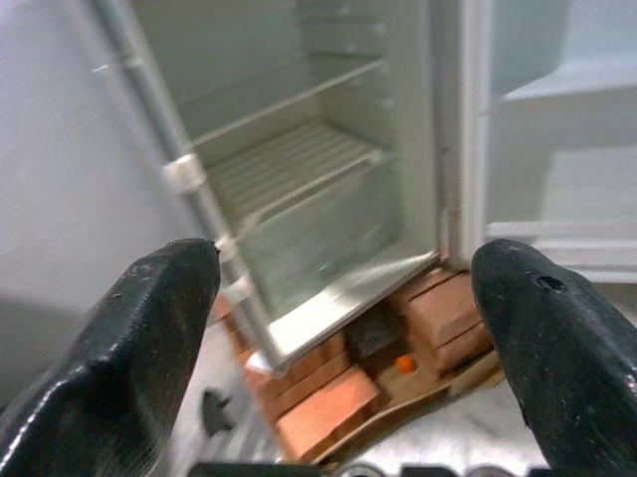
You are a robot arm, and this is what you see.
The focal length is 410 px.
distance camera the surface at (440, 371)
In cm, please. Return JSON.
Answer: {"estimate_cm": 84.4}
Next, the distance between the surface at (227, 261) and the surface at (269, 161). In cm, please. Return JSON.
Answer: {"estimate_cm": 32.7}
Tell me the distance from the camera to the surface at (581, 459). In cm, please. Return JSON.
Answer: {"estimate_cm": 6.4}
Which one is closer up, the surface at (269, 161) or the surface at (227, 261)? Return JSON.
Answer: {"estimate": "surface at (227, 261)"}
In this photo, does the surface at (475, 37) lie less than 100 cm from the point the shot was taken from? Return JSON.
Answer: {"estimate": true}
